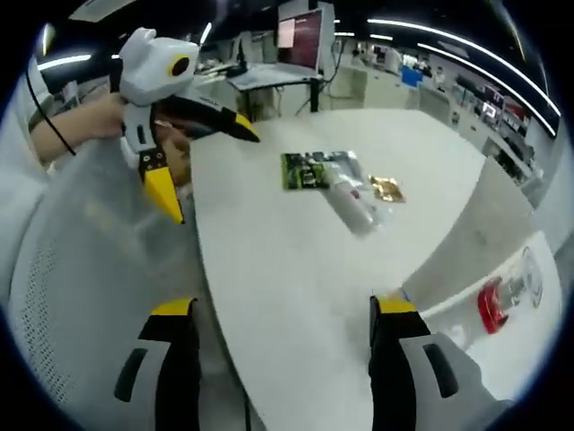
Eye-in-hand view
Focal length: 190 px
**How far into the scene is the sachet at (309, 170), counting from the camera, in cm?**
34.9 centimetres.

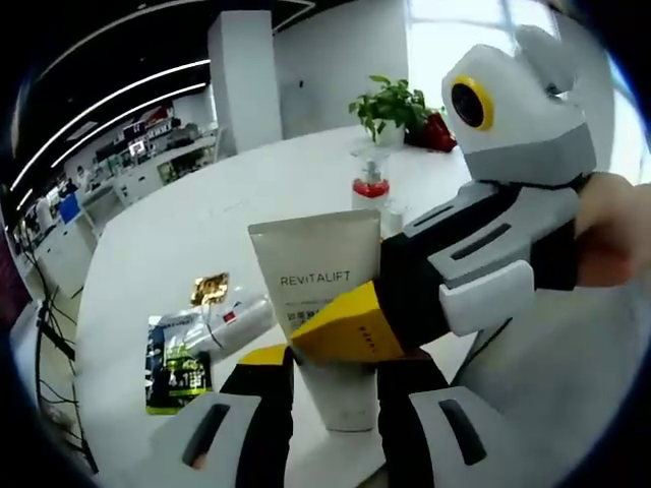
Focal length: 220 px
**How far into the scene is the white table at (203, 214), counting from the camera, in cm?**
50.3 centimetres.

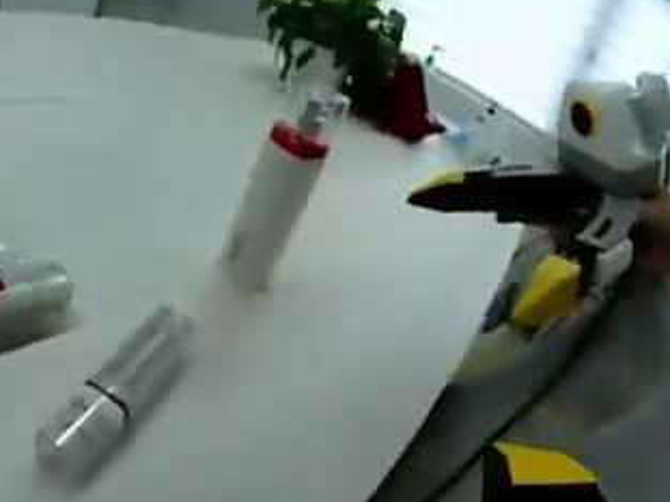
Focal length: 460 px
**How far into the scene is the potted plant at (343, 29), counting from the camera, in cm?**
95.3 centimetres.

